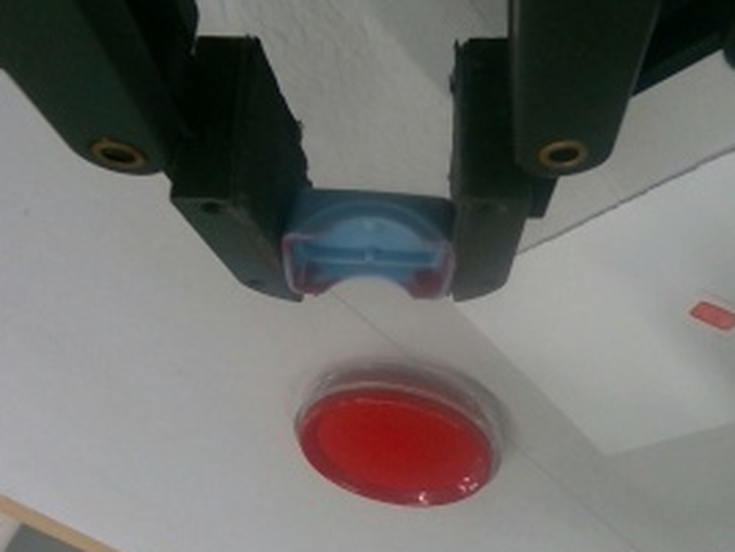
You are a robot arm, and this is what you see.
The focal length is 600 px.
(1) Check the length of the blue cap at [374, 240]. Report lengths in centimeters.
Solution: Around 2.3 centimeters
